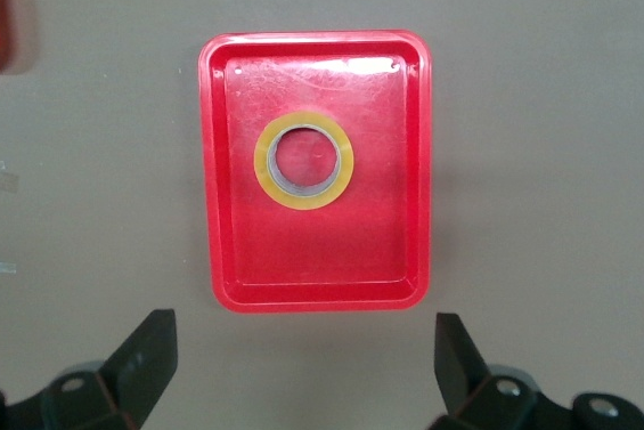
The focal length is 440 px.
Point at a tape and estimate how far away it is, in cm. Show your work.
Pixel: (262, 162)
Endpoints: (254, 160), (352, 160)
Span in the image = 352 - 254 = 98 px
True span ~ 10.9 cm
Depth = focal length * true span / span in the image = 440 * 10.9 / 98 = 48.9 cm
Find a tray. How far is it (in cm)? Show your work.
Pixel: (371, 242)
Endpoints: (314, 32), (319, 310)
Span in the image = sqrt((319 - 314)**2 + (310 - 32)**2) = 278 px
True span ~ 33.1 cm
Depth = focal length * true span / span in the image = 440 * 33.1 / 278 = 52.4 cm
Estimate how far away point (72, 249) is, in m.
0.56
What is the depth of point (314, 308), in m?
0.54
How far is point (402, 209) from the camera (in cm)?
55.3
